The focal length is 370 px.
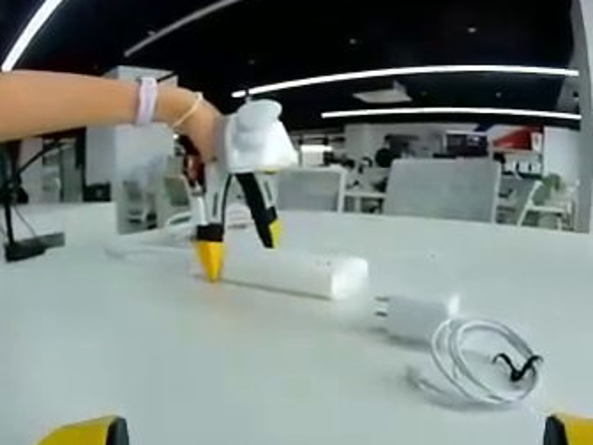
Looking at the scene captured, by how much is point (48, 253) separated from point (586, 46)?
3.331 m

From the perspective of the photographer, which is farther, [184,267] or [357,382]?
[184,267]

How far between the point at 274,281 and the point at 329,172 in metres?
1.865

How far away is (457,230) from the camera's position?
846 mm

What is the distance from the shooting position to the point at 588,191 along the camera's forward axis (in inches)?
86.73

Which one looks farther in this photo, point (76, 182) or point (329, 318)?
point (76, 182)

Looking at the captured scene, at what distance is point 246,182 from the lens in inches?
18.32

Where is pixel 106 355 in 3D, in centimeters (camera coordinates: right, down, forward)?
(-14.1, 9.2, 23.5)

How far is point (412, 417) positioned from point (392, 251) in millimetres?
458

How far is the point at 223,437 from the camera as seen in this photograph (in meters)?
0.155

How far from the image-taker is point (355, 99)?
16.416 ft

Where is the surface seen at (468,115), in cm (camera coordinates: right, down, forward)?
(221.8, -146.5, 442.7)

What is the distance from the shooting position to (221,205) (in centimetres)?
42.5

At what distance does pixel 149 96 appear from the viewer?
37.5 centimetres

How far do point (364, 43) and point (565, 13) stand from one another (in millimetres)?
2303

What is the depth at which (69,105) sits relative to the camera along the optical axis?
0.317m

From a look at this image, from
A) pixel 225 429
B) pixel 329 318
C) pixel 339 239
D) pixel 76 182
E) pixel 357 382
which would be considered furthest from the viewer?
pixel 76 182

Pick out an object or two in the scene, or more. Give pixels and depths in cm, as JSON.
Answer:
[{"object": "desk", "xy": [306, 442], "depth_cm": 15.2}, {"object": "power strip", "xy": [306, 276], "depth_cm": 37.8}, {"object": "charger", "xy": [410, 318], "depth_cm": 25.7}]
